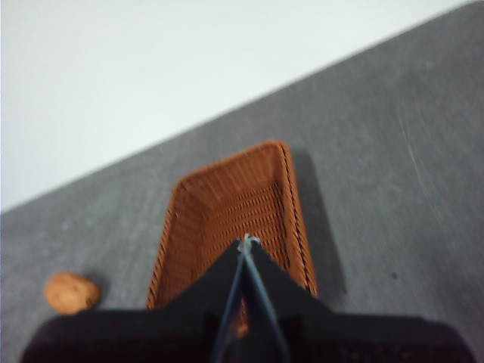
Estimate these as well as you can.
In this picture, how far from the camera is the brown potato at pixel (69, 293) in cm?
=> ~49.0 centimeters
gripper aperture needed for the brown potato at pixel (69, 293) in cm?
=> ~7.3 centimeters
